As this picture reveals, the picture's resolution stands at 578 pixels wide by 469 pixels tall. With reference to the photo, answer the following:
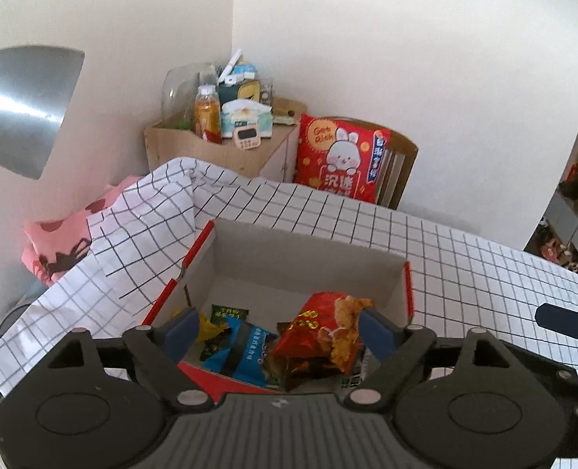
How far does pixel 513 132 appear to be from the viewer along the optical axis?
926mm

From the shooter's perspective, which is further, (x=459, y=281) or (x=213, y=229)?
(x=459, y=281)

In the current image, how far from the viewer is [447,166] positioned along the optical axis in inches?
44.28

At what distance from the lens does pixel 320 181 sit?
1124mm

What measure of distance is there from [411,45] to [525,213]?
3.153 ft

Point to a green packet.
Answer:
[224, 311]

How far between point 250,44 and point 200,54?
287mm

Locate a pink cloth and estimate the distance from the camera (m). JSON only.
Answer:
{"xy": [55, 250], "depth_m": 0.421}

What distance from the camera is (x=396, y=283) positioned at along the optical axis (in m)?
0.39

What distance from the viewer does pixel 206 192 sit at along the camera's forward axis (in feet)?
1.98

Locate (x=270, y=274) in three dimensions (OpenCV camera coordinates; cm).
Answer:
(-2.7, 6.0, 43.6)

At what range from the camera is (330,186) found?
112.4 cm

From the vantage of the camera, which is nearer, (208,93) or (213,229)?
(213,229)

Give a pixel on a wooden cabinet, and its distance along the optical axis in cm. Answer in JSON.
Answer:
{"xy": [220, 148], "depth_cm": 68.4}

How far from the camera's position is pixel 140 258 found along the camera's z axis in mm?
454

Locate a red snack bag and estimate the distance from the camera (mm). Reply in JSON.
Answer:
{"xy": [322, 336], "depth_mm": 271}

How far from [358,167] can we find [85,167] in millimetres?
913

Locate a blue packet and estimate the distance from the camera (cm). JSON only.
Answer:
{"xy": [239, 352], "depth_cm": 28.4}

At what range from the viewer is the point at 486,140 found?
999mm

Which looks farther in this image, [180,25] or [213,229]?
[180,25]

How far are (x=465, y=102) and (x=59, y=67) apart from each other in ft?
4.12

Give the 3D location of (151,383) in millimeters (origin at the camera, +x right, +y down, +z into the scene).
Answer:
(-34, 37, 61)

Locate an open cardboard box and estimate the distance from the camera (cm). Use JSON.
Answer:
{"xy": [306, 250], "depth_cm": 40.1}
